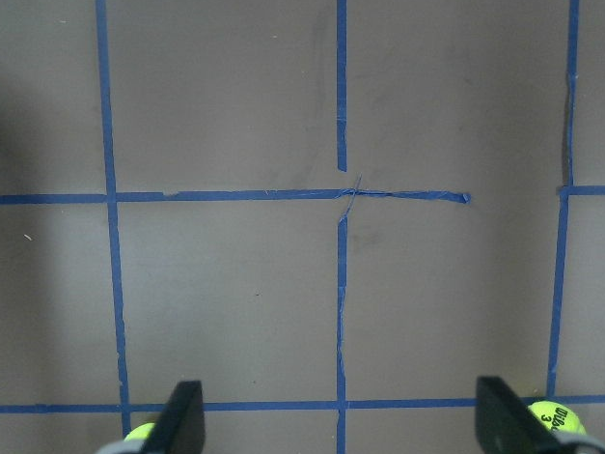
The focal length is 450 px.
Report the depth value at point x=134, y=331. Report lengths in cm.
49.4cm
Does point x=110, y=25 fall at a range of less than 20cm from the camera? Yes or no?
no
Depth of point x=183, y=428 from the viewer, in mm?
123mm
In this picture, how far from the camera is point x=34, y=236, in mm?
478mm
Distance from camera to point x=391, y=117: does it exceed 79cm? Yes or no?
no
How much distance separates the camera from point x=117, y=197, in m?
0.473m
